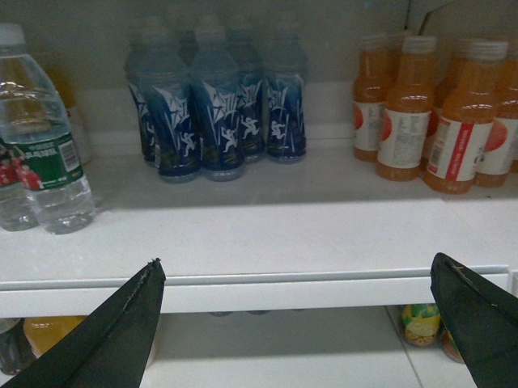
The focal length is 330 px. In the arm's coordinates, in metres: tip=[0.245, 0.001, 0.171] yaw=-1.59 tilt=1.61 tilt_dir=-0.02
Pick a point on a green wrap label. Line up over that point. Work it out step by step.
Green wrap label: at (44, 145)
Going straight down, the gripper lands: below the image
Error right in the image ≈ -0.235 m
Error up in the image ≈ 0.248 m
Image right, in the arm's axes = (cos(yaw), sin(yaw)) = (cos(-1.59), sin(-1.59)) = (-0.019, -1.000)
Image up, in the arm's axes = (-sin(yaw), cos(yaw)) = (1.000, -0.019)
Move = error right * image right + error up * image up = -0.235 * (-0.019, -1.000) + 0.248 * (1.000, -0.019) = (0.252, 0.230) m
Goal = tip + move = (0.245, 0.001) + (0.252, 0.230) = (0.497, 0.231) m
Length of the move = sqrt(0.252^2 + 0.230^2) = 0.341 m
Lined up before moving (within 0.02 m)? 0.341 >= 0.02, so no
